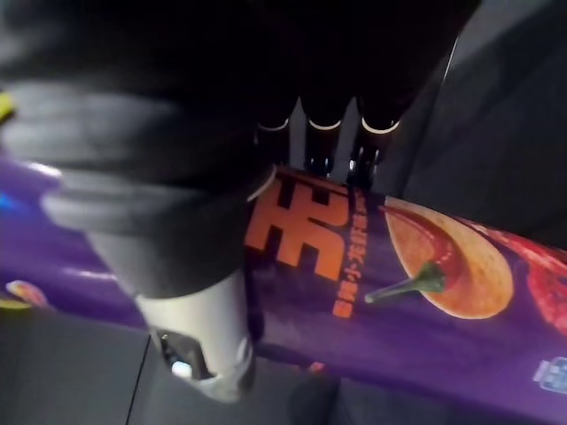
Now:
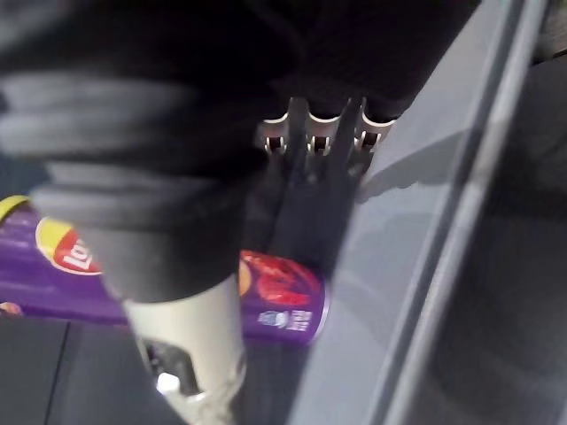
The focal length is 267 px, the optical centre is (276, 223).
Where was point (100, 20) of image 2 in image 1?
on the gripper
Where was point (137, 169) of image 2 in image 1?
on the gripper
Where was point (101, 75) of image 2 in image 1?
on the gripper
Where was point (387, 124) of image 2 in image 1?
on the gripper
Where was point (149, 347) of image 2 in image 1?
on the gripper
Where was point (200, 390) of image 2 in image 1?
on the gripper
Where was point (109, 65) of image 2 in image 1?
on the gripper
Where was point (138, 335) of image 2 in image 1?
on the gripper
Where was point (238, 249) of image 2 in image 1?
on the gripper
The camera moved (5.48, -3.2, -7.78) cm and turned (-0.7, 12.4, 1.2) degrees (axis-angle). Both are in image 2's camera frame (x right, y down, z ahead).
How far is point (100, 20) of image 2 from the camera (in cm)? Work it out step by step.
In image 1: it moves with the camera, so can't triangulate
Depth by eye ≈ 3.5 cm
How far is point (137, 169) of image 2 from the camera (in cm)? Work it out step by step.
In image 1: it moves with the camera, so can't triangulate
Depth by eye ≈ 4.8 cm
